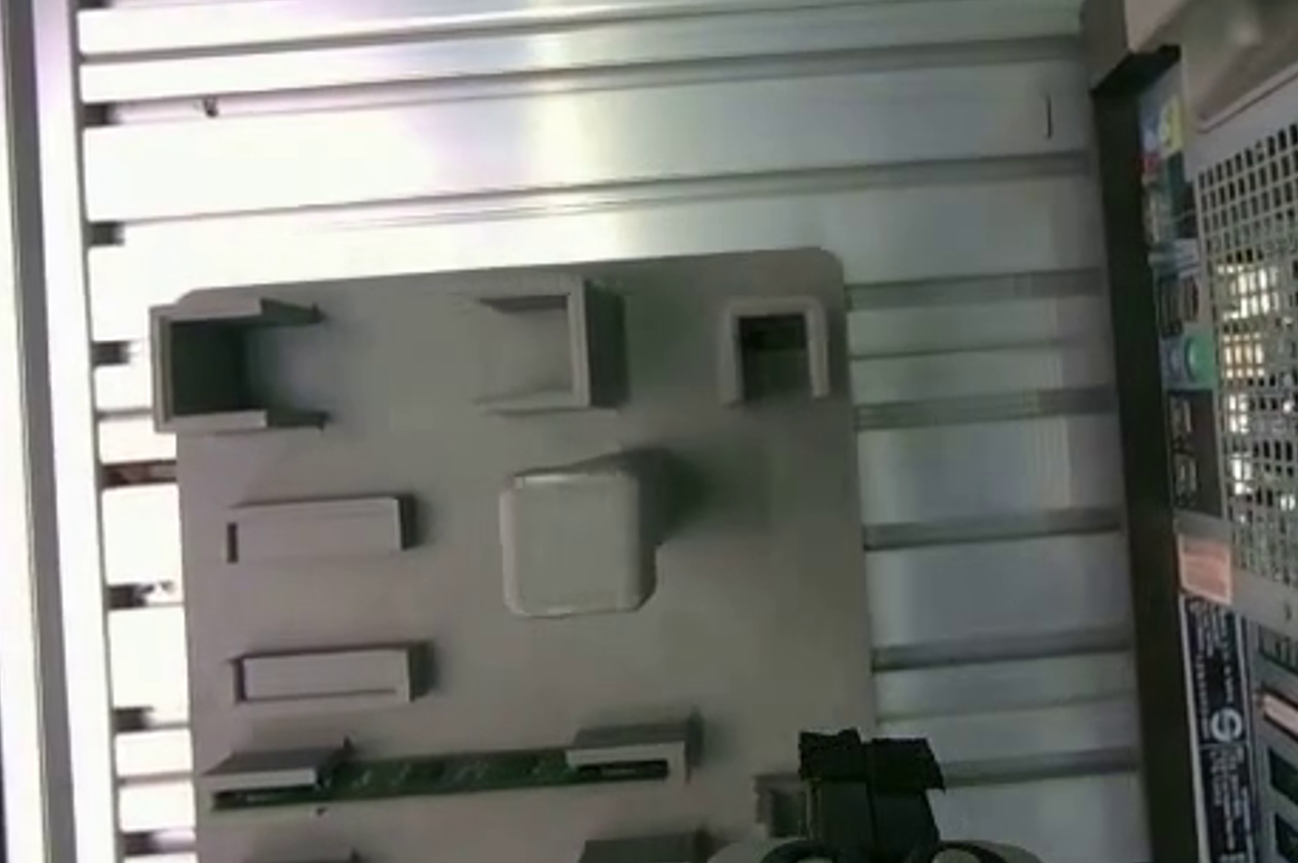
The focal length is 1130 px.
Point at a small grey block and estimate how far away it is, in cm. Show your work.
Pixel: (359, 526)
Endpoints: (227, 535), (411, 525)
Apparent size = √((411 − 227)² + (535 − 525)²) = 184 px
Real size ≈ 5.8 cm
Depth = focal length × real size / apparent size = 1130 × 5.8 / 184 = 35.6 cm
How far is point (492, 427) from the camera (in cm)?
36.0
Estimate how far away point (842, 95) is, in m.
0.374
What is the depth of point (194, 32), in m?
0.371
